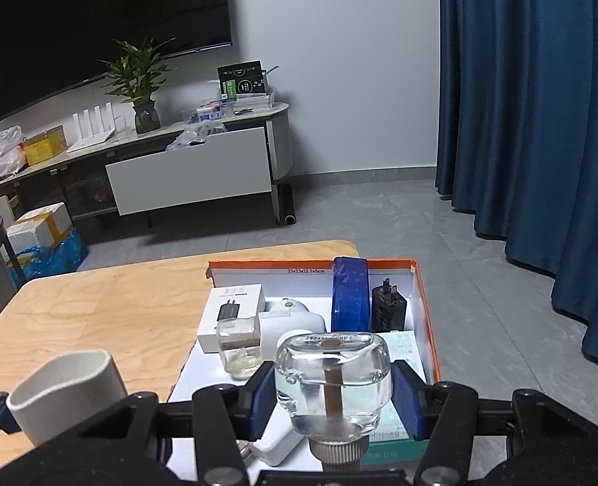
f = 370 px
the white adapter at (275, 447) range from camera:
23.9 cm.
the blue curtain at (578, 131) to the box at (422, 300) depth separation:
43.3 cm.
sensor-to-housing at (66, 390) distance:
12.6 cm.
